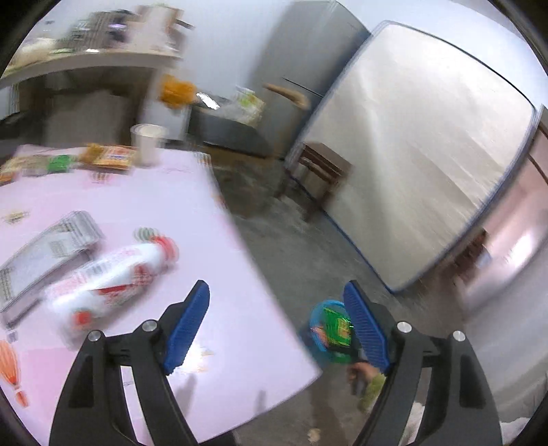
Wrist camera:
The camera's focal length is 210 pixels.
farther from camera: the pink tablecloth at (239, 326) or the white cup at (146, 144)? Answer: the white cup
How far from the camera would you say the point at (317, 317) is? Round it. Answer: 67cm.
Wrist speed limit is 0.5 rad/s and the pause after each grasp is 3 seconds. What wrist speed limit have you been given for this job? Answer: 0.5 rad/s
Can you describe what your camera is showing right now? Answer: Two blue gripper fingers are in front of a room with a pale patterned surface holding several items, a grey floor with a blue round container, and a large white panel on the right.
So how far away from us is the red-and-white wrapper at (110, 277) in this picture? Round it. Answer: 18cm from the camera.
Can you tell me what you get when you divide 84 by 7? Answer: Dividing 84 by 7 gives 12.
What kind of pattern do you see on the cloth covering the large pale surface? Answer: Pinkish-purple patches on white
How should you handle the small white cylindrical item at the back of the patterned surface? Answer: Grip its sides gently, keeping it upright
